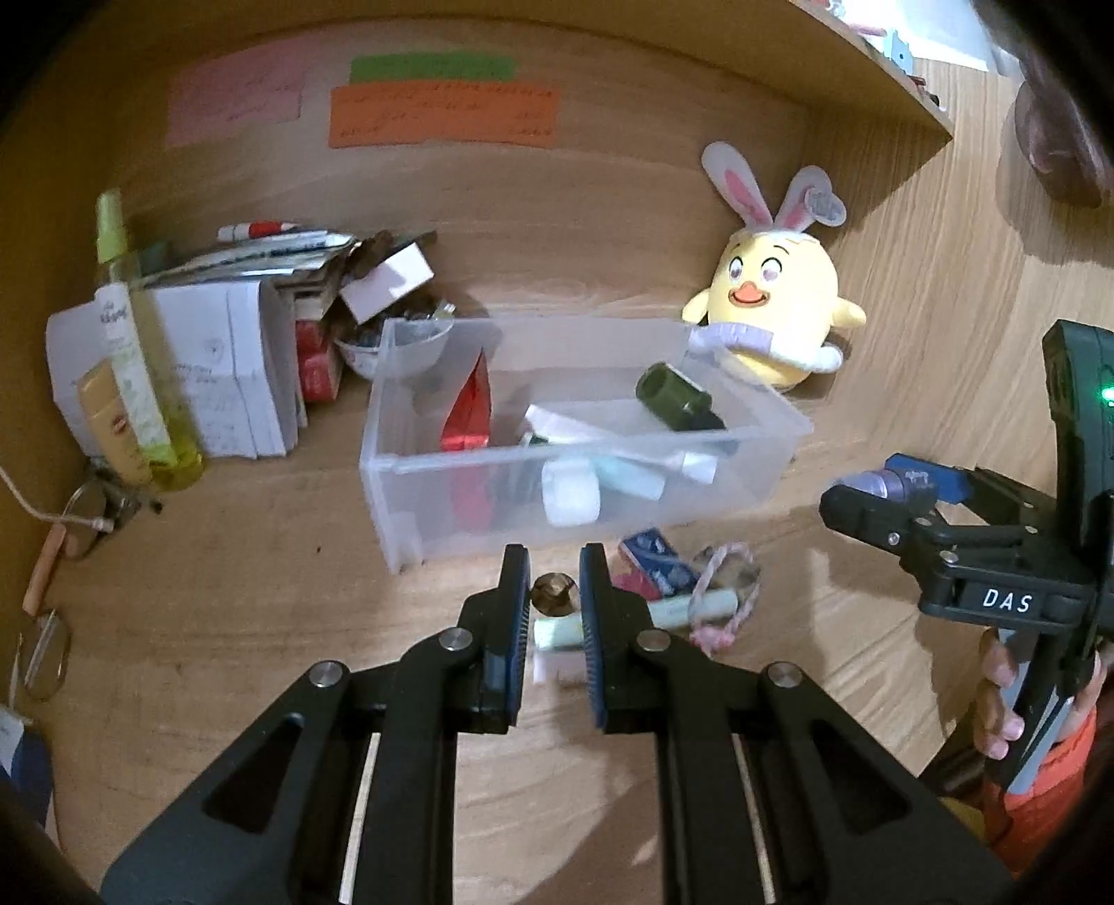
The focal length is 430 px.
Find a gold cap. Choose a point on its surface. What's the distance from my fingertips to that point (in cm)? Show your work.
Where the fingertips would meet: pixel (554, 561), depth: about 13.1 cm
Gold cap: pixel (552, 592), depth: about 11.8 cm
Ahead = object depth - fingertip depth = 11.8 - 13.1 = -1.3 cm
Right of the fingertips: about -0.1 cm
Down from the fingertips: about 0.6 cm
Total distance = sqrt(ahead^2 + right^2 + down^2) = sqrt((-1.3)^2 + (-0.1)^2 + 0.6^2) = 1.4 cm
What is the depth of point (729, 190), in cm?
38.0
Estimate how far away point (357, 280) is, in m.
0.285
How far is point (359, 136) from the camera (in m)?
0.271
